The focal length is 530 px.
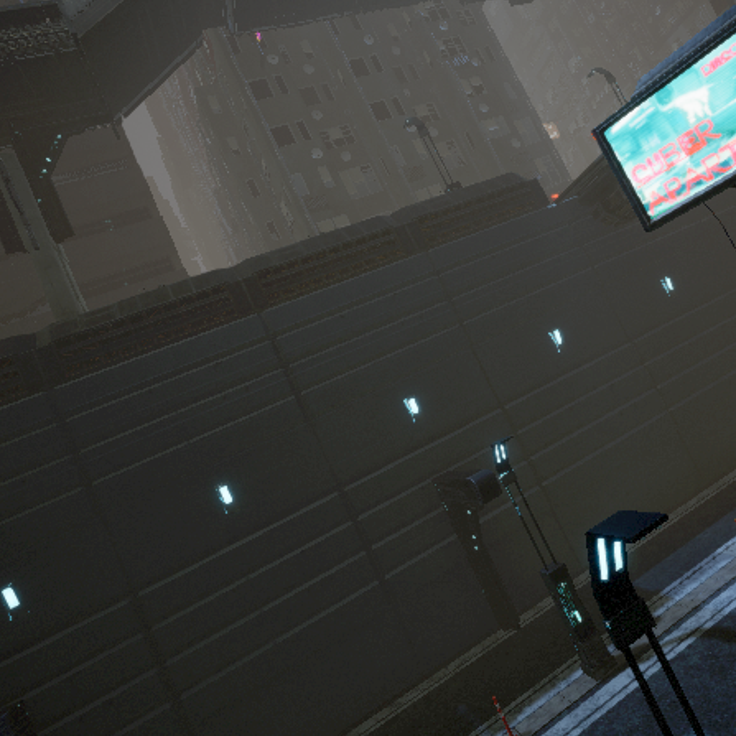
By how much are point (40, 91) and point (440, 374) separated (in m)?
17.5

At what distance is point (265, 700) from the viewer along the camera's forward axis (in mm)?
14689

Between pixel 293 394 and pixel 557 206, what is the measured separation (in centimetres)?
1215

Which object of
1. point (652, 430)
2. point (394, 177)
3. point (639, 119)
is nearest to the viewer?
point (639, 119)

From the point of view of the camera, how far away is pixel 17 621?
14.2 meters

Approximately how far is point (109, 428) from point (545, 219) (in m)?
16.1

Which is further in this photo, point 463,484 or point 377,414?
point 377,414

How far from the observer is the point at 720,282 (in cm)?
2039

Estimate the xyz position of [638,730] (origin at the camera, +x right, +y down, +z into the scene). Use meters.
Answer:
(5.02, 6.68, 9.45)

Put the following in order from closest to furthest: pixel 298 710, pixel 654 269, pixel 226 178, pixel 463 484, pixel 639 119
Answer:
pixel 639 119 < pixel 463 484 < pixel 298 710 < pixel 654 269 < pixel 226 178

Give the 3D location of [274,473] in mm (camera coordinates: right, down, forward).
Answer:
(-2680, 3082, 15929)

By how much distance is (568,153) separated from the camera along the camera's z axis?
70.4 metres

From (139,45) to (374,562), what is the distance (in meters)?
21.3

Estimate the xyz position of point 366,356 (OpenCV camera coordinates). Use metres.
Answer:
(0.03, -0.39, 16.93)

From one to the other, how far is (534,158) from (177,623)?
106 feet

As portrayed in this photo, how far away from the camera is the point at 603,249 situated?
63.7ft

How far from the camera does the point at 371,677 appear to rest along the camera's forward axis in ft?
49.9

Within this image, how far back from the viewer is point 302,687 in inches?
586

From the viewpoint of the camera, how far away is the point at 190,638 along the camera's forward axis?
1452 centimetres

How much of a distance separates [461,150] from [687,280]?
1759 centimetres

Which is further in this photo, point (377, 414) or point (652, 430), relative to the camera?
point (652, 430)

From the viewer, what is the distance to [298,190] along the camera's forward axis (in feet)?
94.0
